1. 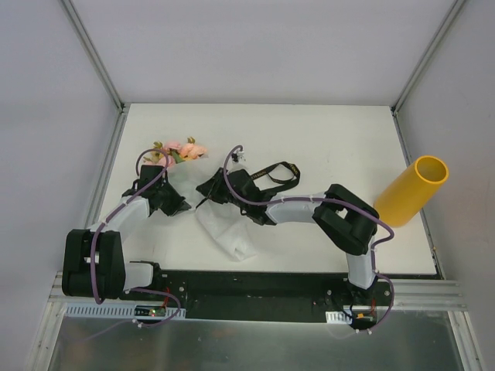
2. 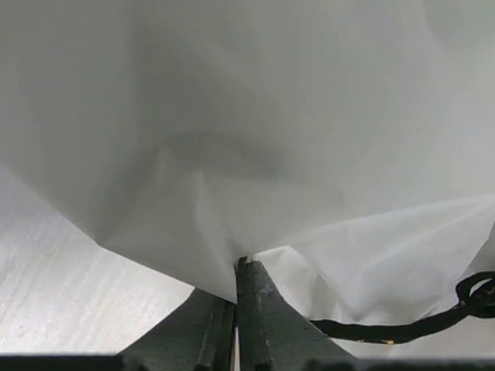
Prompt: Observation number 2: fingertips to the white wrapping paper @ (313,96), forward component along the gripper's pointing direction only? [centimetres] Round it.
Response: 5 cm

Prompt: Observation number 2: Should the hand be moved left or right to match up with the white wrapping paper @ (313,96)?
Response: right

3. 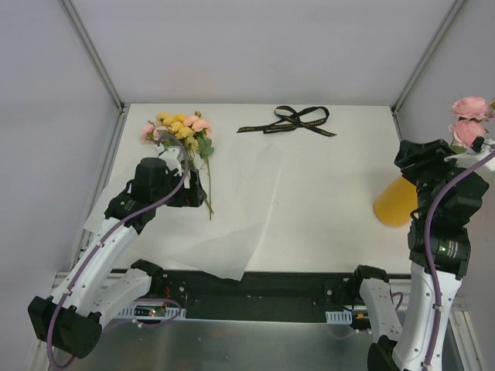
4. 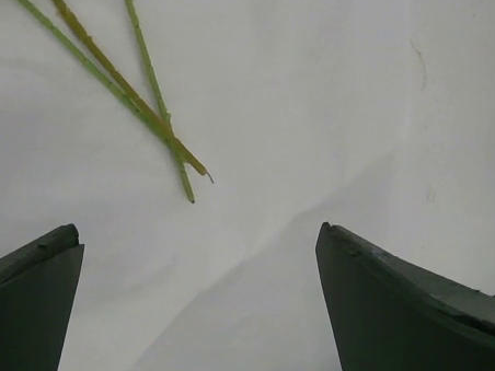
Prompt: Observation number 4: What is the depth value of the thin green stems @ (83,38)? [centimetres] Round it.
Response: 28 cm

